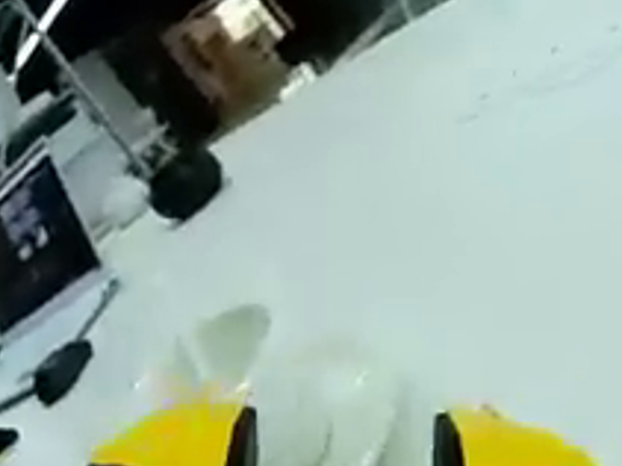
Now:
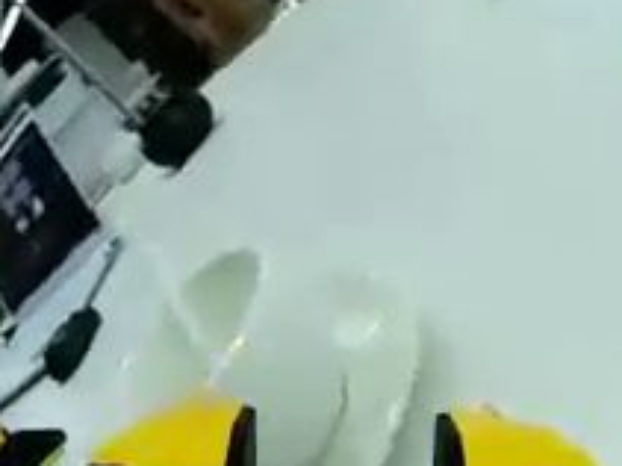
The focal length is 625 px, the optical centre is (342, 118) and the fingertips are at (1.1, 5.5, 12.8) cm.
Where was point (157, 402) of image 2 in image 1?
[159, 405]
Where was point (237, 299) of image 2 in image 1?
[250, 341]
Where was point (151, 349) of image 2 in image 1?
[163, 374]
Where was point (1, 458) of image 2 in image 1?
out of view
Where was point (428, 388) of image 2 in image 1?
[400, 448]
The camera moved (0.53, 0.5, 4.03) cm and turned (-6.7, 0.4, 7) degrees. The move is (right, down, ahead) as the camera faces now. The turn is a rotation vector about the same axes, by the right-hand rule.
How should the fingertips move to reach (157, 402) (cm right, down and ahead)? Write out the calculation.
Same point in image 1: (159, 405)
Lens distortion: too large to triangulate
Depth by eye ~ 22.5 cm
Right of the camera ~ -7.4 cm
Down from the camera ~ 11.5 cm
Offset = (right, down, depth) - fingertips = (-7.4, 11.5, 22.5) - (1.1, 5.5, 12.8) = (-8.5, 6.0, 9.7) cm
Would closing now pinch that exact spot? no
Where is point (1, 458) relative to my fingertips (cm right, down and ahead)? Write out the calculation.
Same point in image 1: out of view, so can't triangulate
Depth by eye ~ 24.0 cm
Right of the camera ~ -16.8 cm
Down from the camera ~ 16.8 cm
Offset = (right, down, depth) - fingertips = (-16.8, 16.8, 24.0) - (1.1, 5.5, 12.8) = (-17.9, 11.3, 11.2) cm
Would closing now pinch that exact spot? no
